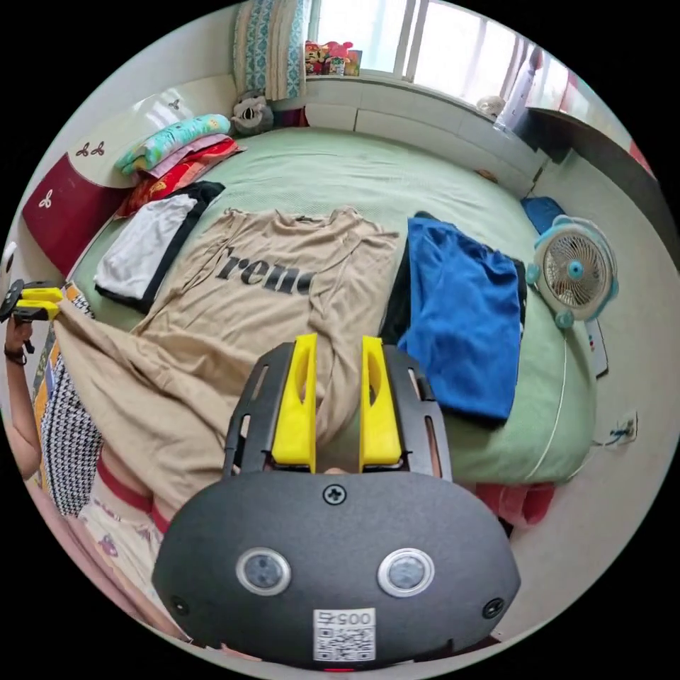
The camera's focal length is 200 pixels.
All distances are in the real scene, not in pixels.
Prompt: I'd like to know the distance between the spot at pixel (431, 283) and the spot at pixel (513, 285).
Response: ~18.9 cm

Prompt: Which is closer to where the photo was taken from, the spot at pixel (187, 391) or the spot at pixel (190, 303)?
Response: the spot at pixel (187, 391)

Prompt: Tell me the distance from the camera to the spot at pixel (202, 249).
Response: ~36.6 cm

Prompt: Please estimate how far the spot at pixel (202, 249) lies from the spot at pixel (505, 257).
Response: ~65.1 cm

